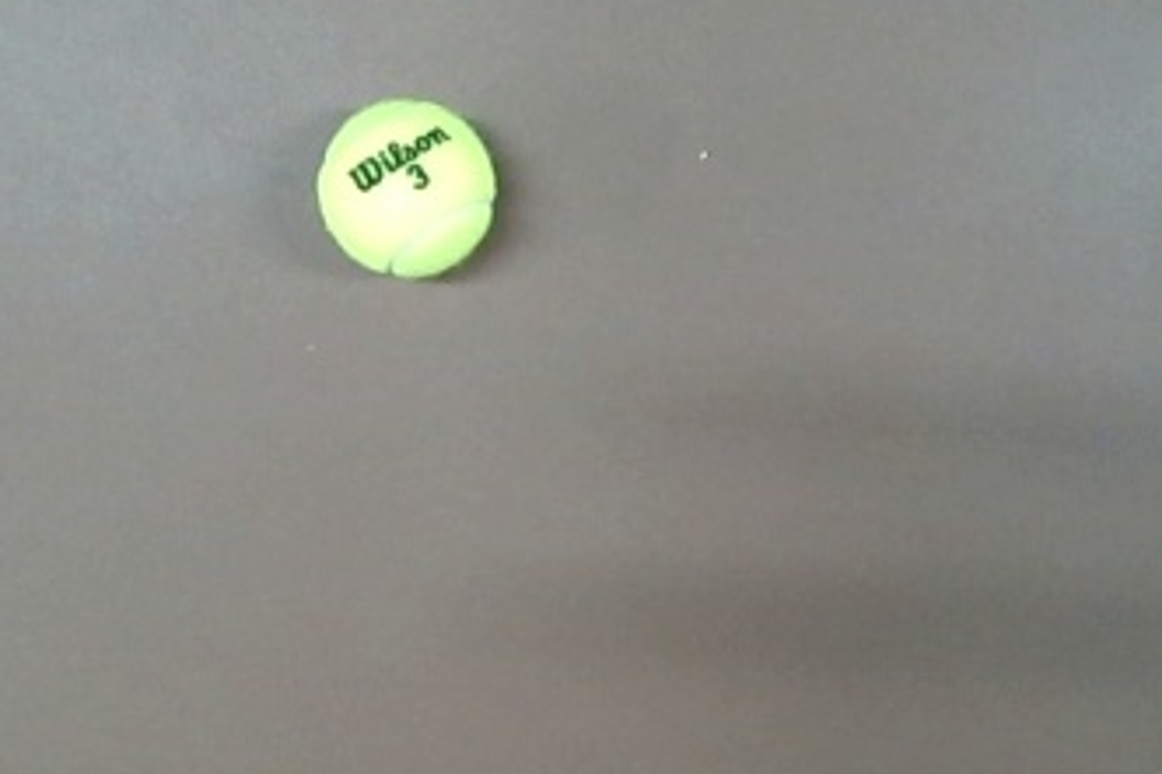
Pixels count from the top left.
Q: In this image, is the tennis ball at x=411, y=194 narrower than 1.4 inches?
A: no
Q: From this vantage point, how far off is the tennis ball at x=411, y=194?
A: I'd say 0.511 meters.
